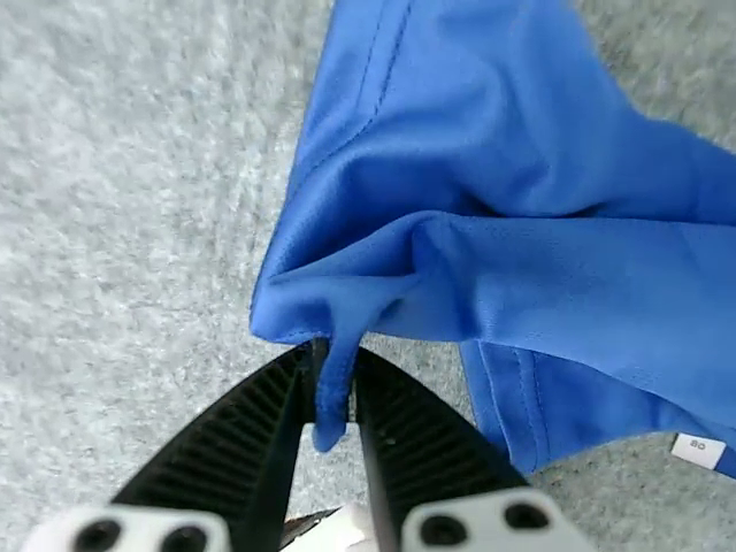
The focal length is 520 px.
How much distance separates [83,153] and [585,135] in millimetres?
135

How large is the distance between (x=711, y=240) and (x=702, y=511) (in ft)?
0.454

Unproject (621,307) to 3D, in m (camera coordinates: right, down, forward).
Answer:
(0.074, 0.010, 0.145)

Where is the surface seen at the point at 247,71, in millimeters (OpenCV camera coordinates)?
(-28, -52, 137)

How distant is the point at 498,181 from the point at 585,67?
3.4 cm

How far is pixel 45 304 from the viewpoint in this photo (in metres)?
0.166

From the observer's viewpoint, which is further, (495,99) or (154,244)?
(154,244)

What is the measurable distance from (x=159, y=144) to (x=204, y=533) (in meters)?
0.107

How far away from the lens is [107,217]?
15.4 cm

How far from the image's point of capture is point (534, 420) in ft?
0.561

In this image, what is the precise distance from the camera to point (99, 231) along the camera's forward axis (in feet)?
0.510

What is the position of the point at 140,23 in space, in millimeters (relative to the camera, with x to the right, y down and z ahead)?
(-53, -62, 131)

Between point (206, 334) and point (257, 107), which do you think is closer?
point (257, 107)

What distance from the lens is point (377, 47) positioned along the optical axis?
129 mm

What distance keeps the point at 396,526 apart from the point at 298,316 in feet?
0.236

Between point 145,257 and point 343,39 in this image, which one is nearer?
point 343,39

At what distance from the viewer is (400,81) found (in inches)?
5.17

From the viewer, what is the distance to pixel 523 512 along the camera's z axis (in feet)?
0.250

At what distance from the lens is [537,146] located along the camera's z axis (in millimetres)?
136

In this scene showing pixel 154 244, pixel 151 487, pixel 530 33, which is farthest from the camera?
pixel 154 244

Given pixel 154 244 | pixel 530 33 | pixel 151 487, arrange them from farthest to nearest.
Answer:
pixel 154 244 > pixel 530 33 > pixel 151 487

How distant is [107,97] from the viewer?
0.456 ft

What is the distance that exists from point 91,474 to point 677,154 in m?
0.223
